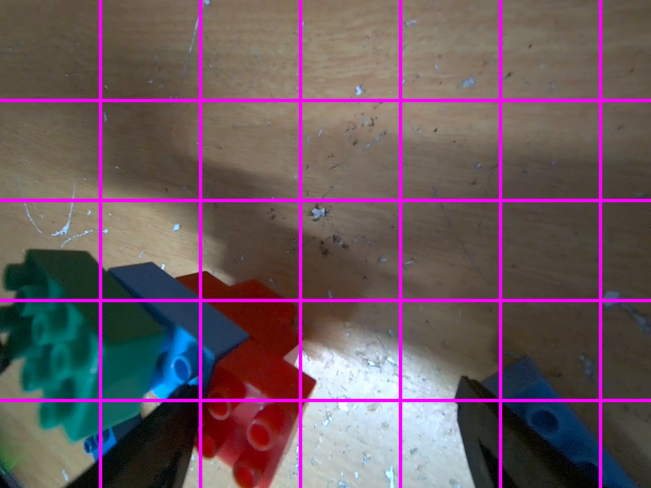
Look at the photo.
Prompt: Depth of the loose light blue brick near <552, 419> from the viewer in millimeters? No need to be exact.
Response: 82 mm.

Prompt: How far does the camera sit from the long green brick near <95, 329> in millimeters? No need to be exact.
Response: 77 mm.

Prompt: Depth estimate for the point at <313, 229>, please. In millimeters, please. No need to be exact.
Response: 138 mm.

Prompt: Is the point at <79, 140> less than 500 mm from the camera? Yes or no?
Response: Yes.

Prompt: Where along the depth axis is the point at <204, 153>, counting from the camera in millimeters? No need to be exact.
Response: 163 mm.

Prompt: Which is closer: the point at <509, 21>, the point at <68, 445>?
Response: The point at <509, 21>.

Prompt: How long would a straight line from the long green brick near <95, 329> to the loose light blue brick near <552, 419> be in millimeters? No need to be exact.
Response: 136 mm.

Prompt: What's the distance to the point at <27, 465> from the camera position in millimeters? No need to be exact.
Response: 265 mm.

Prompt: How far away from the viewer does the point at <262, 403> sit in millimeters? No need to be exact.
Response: 81 mm.

